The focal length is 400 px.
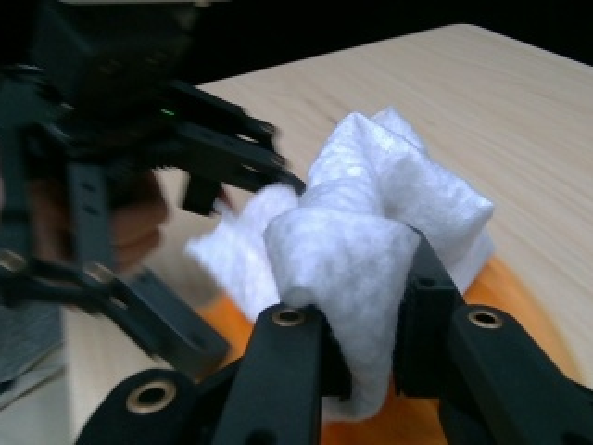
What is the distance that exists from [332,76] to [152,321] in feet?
1.443

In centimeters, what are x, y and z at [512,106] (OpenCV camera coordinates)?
(23.0, -12.3, 41.3)

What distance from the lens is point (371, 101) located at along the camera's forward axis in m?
0.442

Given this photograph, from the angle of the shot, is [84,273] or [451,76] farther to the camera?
[451,76]

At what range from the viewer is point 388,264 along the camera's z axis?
0.072 m

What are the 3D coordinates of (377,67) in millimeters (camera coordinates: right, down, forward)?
(104, -199, 511)

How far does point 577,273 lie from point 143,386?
0.901ft

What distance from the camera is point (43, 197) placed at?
15.6cm

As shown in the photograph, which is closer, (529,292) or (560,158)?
(529,292)

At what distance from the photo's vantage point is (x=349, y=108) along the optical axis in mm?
433

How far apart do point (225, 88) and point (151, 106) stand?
0.338 meters

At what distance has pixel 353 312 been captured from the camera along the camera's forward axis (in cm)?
7.2

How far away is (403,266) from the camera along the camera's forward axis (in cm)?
7.5

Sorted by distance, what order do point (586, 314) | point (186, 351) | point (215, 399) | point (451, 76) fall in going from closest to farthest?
point (215, 399) → point (186, 351) → point (586, 314) → point (451, 76)

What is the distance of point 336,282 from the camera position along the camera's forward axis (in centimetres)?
7.1

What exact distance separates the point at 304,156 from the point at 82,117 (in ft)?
0.751

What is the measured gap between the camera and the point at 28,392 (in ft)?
1.067

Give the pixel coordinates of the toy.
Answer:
[508,286]

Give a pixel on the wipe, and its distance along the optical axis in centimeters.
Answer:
[365,223], 7.4 centimeters
